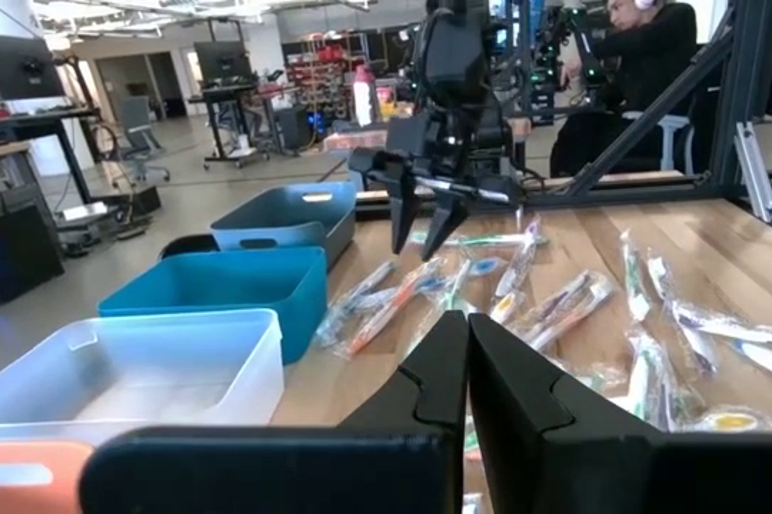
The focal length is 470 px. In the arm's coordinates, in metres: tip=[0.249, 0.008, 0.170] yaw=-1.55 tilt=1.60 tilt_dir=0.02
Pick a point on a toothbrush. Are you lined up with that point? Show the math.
Toothbrush: at (766, 357)
Spot straight below the gripper: below the image
Offset right in the image ≈ 0.238 m
Offset up in the image ≈ 0.212 m
Image right, in the arm's axes = (cos(yaw), sin(yaw)) = (cos(-1.55), sin(-1.55)) = (0.021, -1.000)
Image up, in the arm's axes = (-sin(yaw), cos(yaw)) = (1.000, 0.021)
Move = offset right · image right + offset up · image up = 0.238 · (0.021, -1.000) + 0.212 · (1.000, 0.021) = (0.217, -0.234) m
New position = tip + move = (0.249, 0.008) + (0.217, -0.234) = (0.466, -0.226) m
Distance to move = √(0.217² + (-0.234)²) = 0.319 m
Lined up (within 0.02 m)? 0.319 ≥ 0.02, so no
